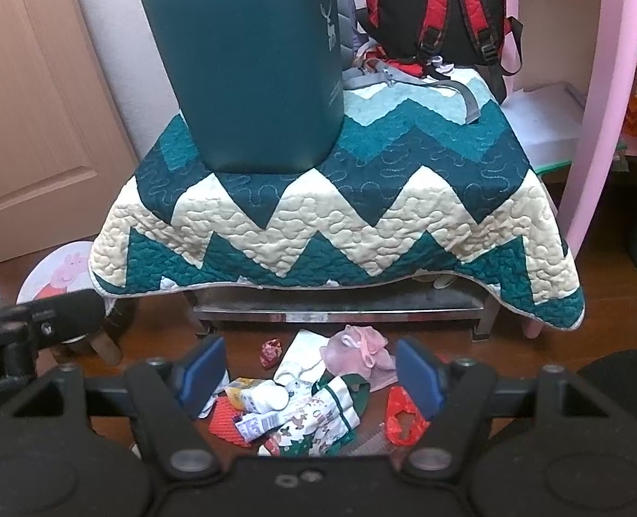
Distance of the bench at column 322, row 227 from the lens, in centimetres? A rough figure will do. Around 53 cm.
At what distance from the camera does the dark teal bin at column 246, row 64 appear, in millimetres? The dark teal bin at column 246, row 64 sits about 412 mm away.
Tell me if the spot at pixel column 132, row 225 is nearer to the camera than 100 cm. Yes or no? yes
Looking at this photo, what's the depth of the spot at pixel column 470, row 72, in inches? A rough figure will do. Around 27 in.
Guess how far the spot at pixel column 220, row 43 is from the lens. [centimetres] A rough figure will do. The camera is 39 cm from the spot at pixel column 220, row 43.
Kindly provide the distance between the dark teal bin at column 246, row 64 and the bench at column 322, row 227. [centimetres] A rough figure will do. ~23 cm
